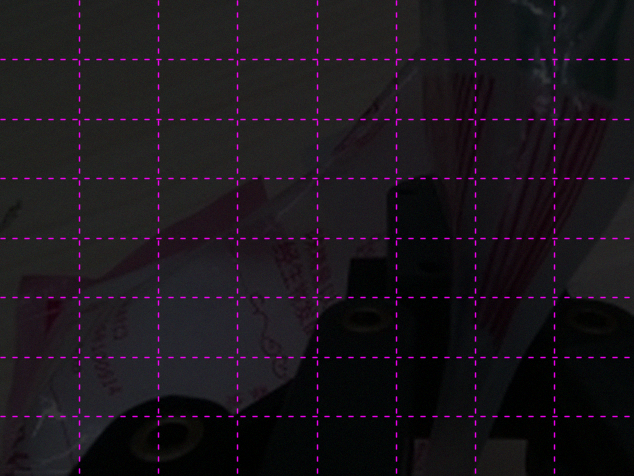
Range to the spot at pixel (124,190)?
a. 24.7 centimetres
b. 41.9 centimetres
a.
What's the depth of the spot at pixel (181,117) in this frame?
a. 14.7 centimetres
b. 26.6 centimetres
b.
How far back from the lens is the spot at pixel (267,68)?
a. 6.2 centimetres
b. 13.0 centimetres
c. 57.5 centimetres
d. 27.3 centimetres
d.
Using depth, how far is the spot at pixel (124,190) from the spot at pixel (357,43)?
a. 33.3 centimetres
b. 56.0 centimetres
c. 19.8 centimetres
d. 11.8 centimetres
d.
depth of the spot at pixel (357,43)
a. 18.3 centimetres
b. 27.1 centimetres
b.
